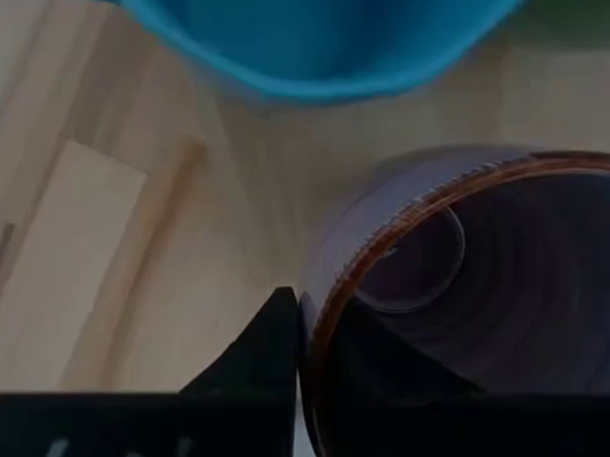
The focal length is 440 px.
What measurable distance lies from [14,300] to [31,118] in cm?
8.9

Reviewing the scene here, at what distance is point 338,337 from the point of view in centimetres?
8.0

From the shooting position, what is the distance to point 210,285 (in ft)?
0.729

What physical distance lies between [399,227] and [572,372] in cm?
8.4

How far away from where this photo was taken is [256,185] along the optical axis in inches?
6.76

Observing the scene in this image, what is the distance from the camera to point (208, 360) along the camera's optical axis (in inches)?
9.01

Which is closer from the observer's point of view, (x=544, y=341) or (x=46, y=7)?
(x=544, y=341)

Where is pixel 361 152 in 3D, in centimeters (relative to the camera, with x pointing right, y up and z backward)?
(2.2, 3.1, -17.9)

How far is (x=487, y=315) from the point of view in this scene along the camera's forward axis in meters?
0.152

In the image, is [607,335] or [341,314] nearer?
[341,314]

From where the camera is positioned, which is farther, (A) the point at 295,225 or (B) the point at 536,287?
(A) the point at 295,225

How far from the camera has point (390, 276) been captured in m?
0.170

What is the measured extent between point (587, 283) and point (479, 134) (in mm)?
82

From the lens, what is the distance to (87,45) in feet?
0.625

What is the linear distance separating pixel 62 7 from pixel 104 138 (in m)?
0.059

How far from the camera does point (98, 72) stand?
193 mm

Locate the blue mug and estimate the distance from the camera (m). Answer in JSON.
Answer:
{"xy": [306, 42], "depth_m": 0.170}

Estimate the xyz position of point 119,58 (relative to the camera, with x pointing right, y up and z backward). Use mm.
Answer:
(-85, 78, -194)
